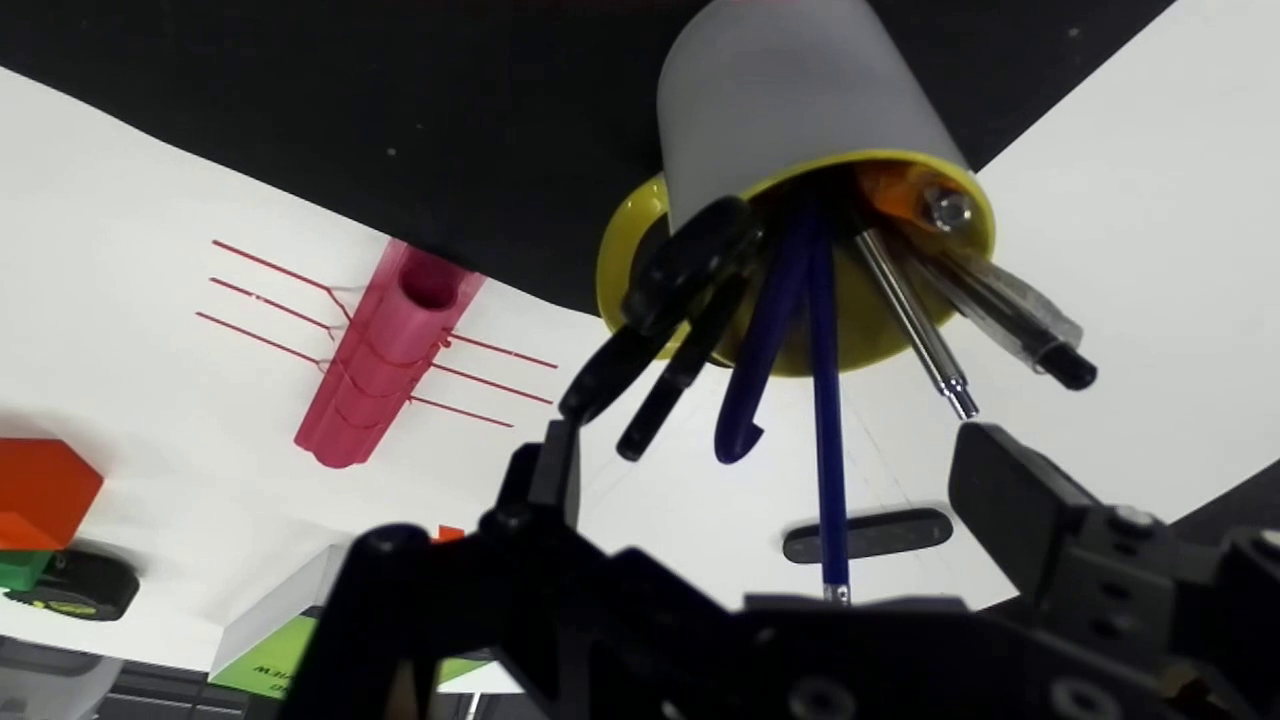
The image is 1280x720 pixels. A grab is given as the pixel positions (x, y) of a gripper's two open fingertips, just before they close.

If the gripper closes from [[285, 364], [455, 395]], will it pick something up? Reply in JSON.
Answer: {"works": true}

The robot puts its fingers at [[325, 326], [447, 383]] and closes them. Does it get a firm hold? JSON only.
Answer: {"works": true}

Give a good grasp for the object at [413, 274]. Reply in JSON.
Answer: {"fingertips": [[328, 345], [435, 382]]}

